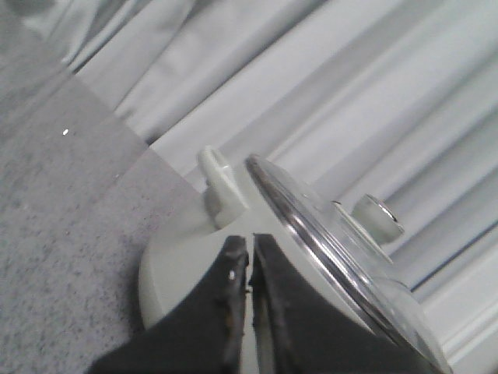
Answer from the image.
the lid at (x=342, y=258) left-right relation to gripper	right
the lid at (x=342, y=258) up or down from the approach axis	down
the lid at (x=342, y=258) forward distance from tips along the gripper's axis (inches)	4.2
